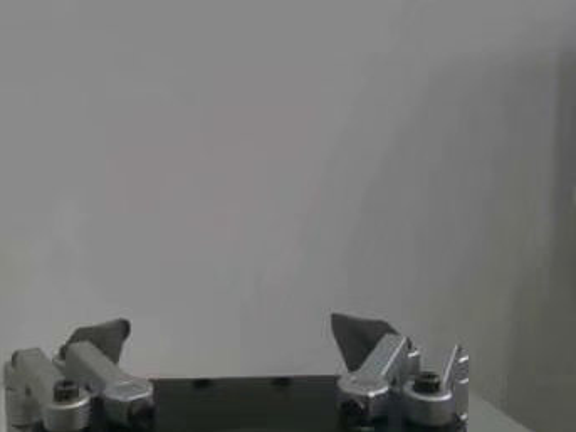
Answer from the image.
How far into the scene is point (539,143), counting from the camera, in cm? 67.2
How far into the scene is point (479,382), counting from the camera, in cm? 67.2
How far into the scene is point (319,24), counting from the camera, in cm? 60.5
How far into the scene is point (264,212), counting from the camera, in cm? 60.1
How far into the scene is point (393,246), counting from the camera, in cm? 63.7
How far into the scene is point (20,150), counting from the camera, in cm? 54.2
